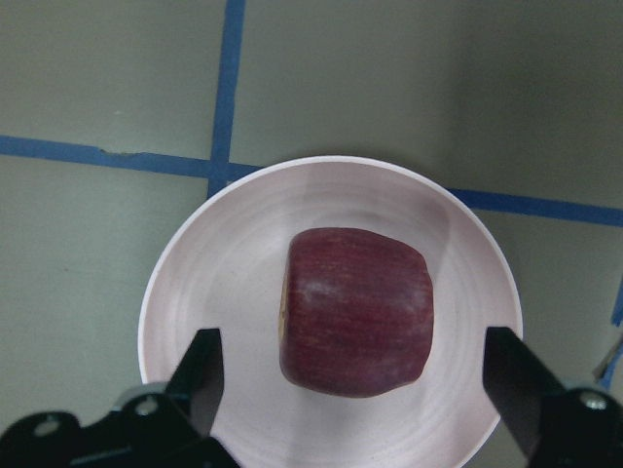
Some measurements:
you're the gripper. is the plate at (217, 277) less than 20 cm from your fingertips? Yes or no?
Yes
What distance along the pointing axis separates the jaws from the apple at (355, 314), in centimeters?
1.6 cm
